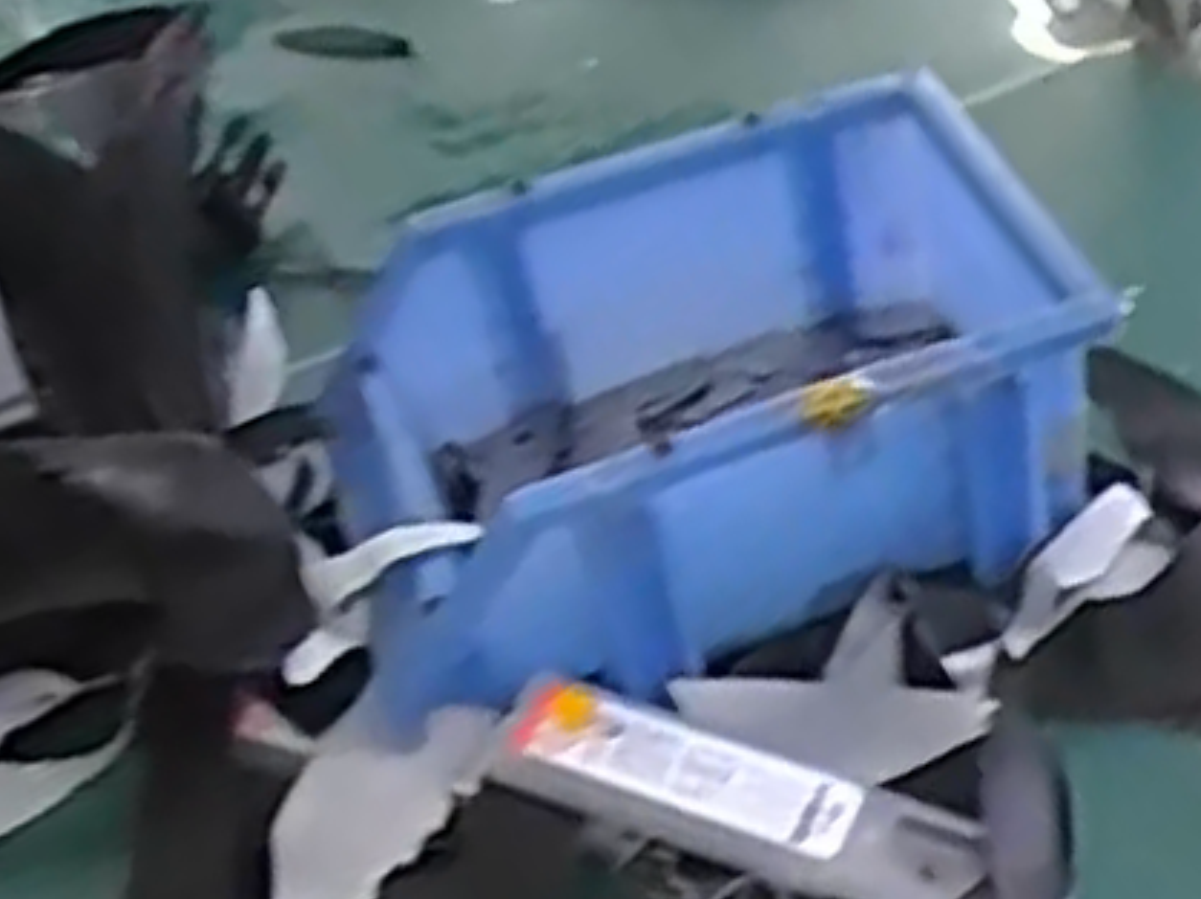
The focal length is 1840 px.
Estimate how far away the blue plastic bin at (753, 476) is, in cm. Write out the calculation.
Edge pixels: (344, 522), (1117, 294)
True span ≈ 19.8 cm
Apparent span = √((1117 − 344)² + (522 − 294)²) = 806 px
Depth = focal length × true span / apparent span = 1840 × 19.8 / 806 = 45.2 cm
